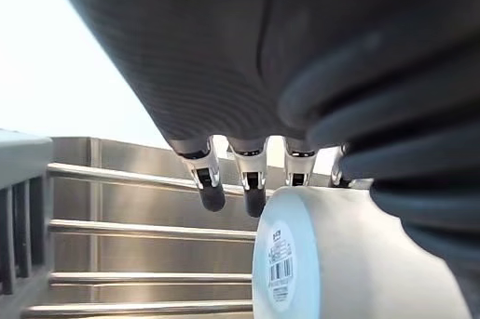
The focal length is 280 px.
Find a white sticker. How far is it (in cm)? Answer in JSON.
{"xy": [282, 279], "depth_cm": 10.0}
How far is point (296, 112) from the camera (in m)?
0.073
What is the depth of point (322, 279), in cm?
8.2
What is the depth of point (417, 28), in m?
0.049
